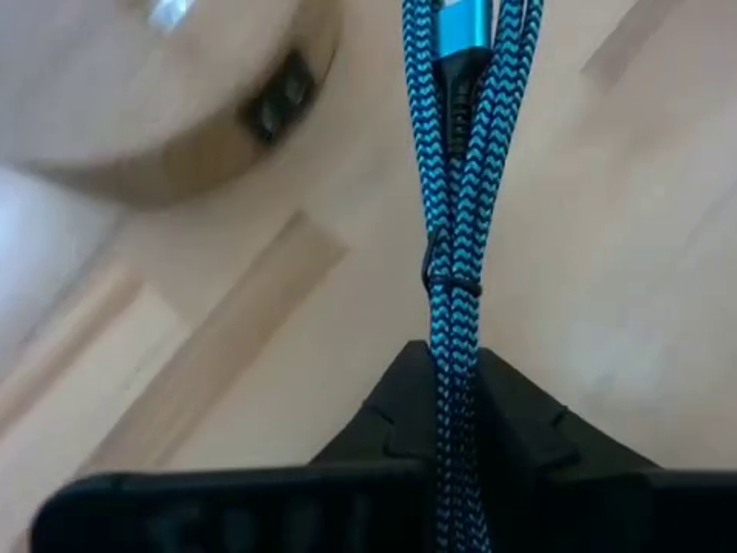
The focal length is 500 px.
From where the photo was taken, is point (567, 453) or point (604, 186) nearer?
point (567, 453)

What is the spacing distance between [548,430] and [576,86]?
0.442ft

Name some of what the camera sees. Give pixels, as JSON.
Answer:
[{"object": "blue braided cable", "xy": [455, 200]}]

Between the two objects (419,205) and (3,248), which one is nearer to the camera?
(419,205)

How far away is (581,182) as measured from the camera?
0.15 meters

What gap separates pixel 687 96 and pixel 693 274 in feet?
0.20

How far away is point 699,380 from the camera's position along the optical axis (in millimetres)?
139

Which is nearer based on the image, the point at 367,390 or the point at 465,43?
the point at 465,43

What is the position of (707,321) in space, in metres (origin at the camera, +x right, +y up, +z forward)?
(0.102, -0.014, 0.141)

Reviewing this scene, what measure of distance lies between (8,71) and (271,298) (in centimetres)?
10.3

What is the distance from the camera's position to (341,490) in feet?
0.12

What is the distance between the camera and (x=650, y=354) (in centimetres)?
14.3

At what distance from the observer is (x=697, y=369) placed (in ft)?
0.46

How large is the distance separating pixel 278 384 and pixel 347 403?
2.3 centimetres

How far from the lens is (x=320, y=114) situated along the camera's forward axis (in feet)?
0.57

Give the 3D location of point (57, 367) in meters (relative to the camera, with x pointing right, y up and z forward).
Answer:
(-0.105, -0.031, 0.176)

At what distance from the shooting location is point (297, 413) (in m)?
0.16

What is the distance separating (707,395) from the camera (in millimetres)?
138
